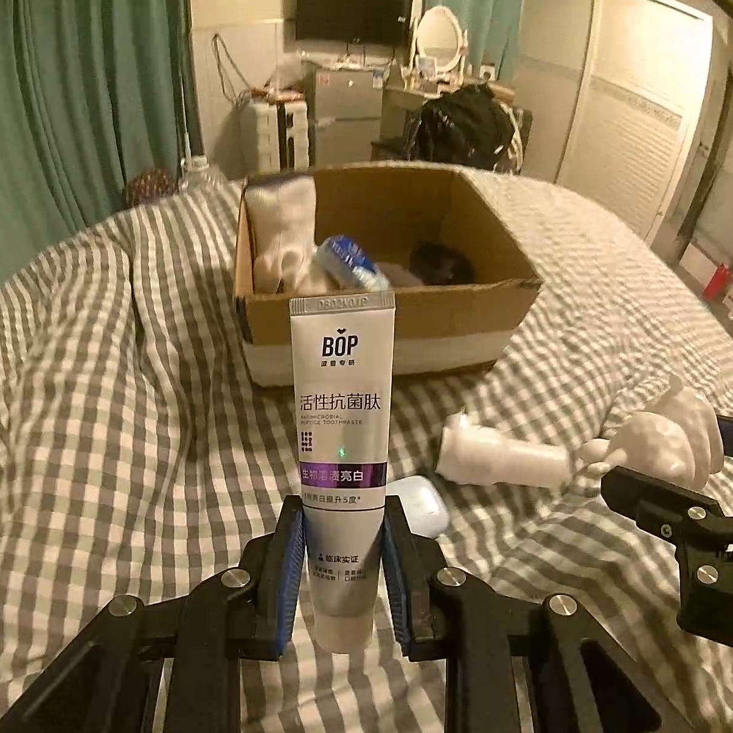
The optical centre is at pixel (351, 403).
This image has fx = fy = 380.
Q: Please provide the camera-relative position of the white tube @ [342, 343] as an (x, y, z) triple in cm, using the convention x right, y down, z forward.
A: (-0.1, -1.6, 9.4)
